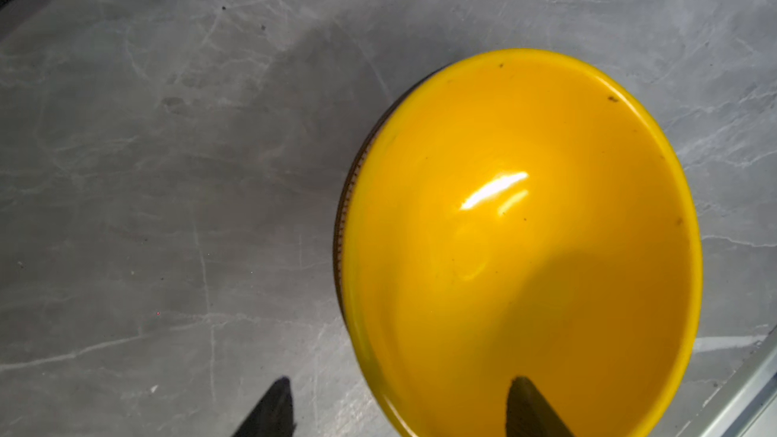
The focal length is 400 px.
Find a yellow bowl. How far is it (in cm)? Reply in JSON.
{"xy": [518, 243], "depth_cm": 14.9}
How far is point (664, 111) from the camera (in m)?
0.197
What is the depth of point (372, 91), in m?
0.176
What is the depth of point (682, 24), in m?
0.197
